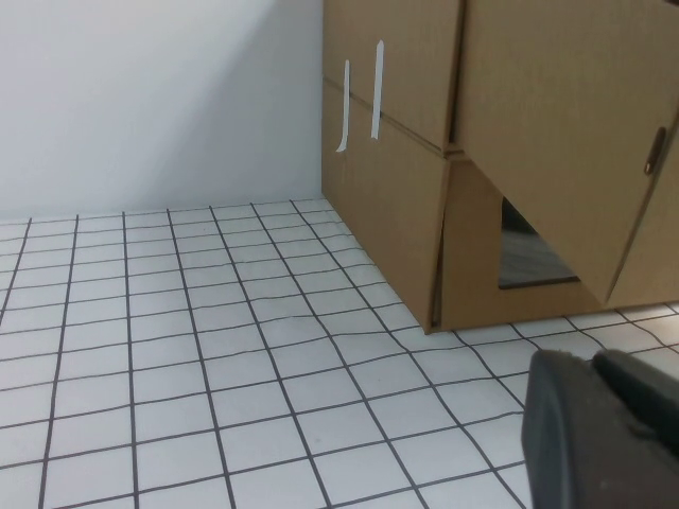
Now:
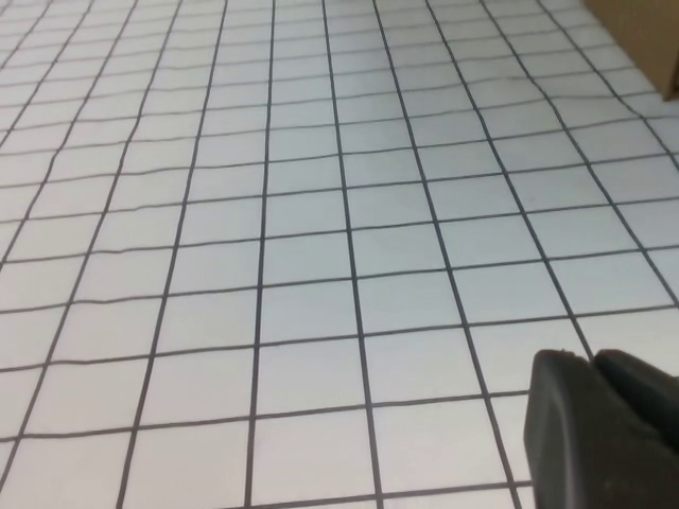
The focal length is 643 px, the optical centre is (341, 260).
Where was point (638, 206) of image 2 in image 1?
[409, 441]
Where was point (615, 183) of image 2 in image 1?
[389, 419]
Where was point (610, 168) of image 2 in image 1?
[384, 403]
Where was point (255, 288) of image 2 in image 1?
out of view
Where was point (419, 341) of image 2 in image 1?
out of view
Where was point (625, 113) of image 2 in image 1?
[395, 348]
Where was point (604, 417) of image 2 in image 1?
on the gripper
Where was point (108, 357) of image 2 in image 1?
out of view
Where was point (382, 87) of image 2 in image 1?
[179, 329]
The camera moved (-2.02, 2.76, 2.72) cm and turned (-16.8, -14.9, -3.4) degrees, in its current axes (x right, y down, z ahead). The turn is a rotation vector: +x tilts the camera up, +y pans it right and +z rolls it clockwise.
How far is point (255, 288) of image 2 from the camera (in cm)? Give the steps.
In image 1: out of view, so can't triangulate
Depth ≈ 31.6 cm
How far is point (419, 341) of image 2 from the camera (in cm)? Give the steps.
In image 1: out of view, so can't triangulate
Depth ≈ 28.0 cm
